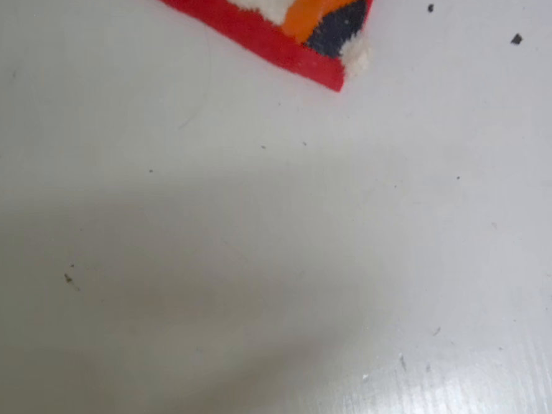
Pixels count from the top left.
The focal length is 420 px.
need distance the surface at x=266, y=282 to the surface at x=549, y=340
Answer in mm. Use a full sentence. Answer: The estimated distance from the surface at x=549, y=340 to the surface at x=266, y=282 is 124 mm.
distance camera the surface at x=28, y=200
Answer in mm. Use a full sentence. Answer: Measured from the camera, the surface at x=28, y=200 is 143 mm away.
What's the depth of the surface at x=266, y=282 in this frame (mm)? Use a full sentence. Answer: The estimated depth of the surface at x=266, y=282 from the camera is 147 mm.
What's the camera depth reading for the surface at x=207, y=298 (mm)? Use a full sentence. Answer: Along the camera's viewing axis, the surface at x=207, y=298 is 145 mm out.
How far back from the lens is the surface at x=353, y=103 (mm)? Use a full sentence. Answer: The depth of the surface at x=353, y=103 is 158 mm.
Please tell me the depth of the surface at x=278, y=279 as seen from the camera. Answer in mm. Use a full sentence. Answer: Measured from the camera, the surface at x=278, y=279 is 147 mm away.
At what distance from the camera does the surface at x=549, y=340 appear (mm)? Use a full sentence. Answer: The depth of the surface at x=549, y=340 is 155 mm.
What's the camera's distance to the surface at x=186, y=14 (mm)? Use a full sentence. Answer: The camera's distance to the surface at x=186, y=14 comes out to 154 mm.
